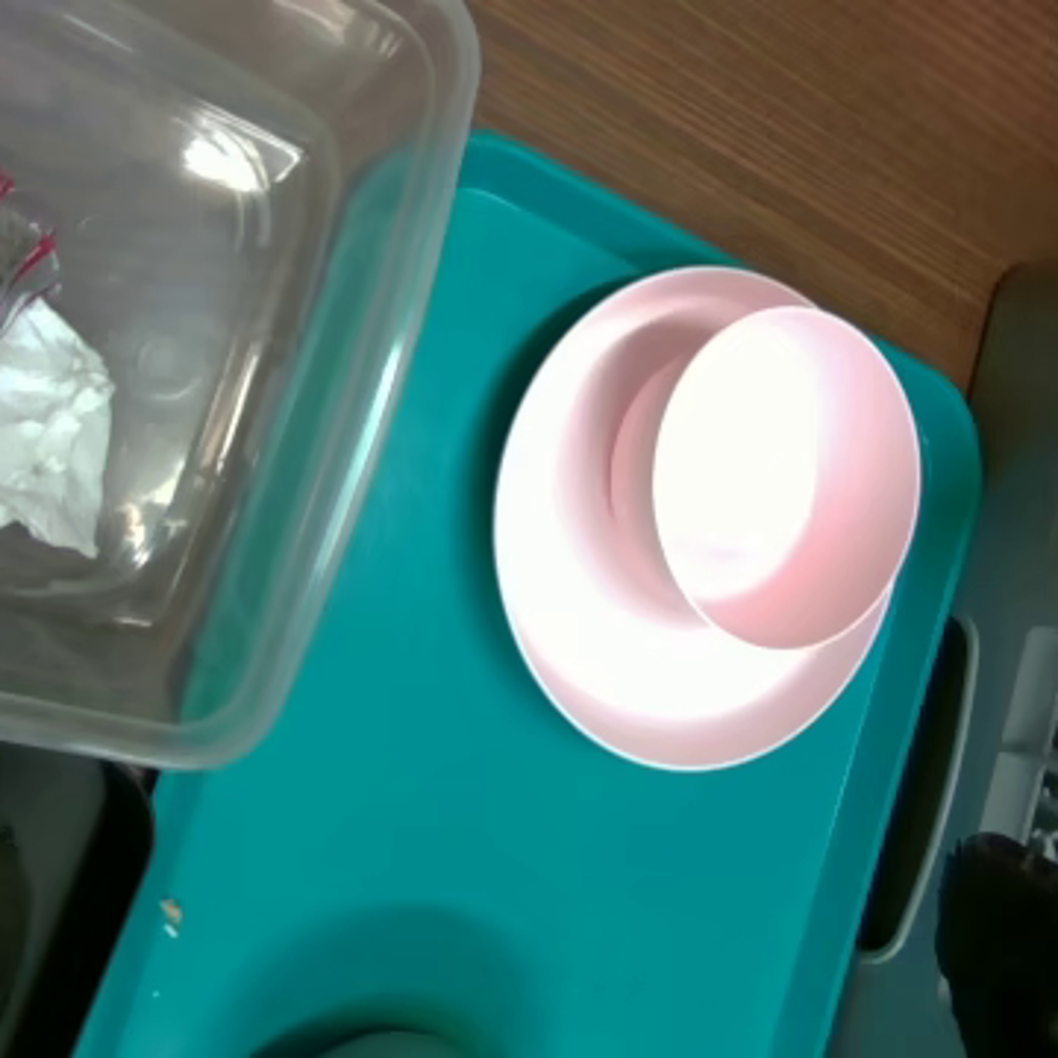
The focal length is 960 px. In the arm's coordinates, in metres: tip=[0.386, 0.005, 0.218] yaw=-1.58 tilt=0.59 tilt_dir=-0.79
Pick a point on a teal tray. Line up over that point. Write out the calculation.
Teal tray: pixel (436, 871)
Spot straight below the gripper: (237, 652)
Error right in the picture ≈ 0.087 m
Error up in the picture ≈ -0.101 m
Picture right, in the arm's axes = (cos(yaw), sin(yaw)) = (cos(-1.58), sin(-1.58)) = (-0.009, -1.000)
Picture up, in the arm's axes = (-sin(yaw), cos(yaw)) = (1.000, -0.009)
Move = error right * picture right + error up * picture up = 0.087 * (-0.009, -1.000) + (-0.101) * (1.000, -0.009) = (-0.102, -0.086) m
Goal = tip + move = (0.386, 0.005) + (-0.102, -0.086) = (0.284, -0.081) m
Distance to move = sqrt((-0.102)^2 + (-0.086)^2) = 0.133 m
Lined up already (within 0.02 m)? 0.133 >= 0.02, so no
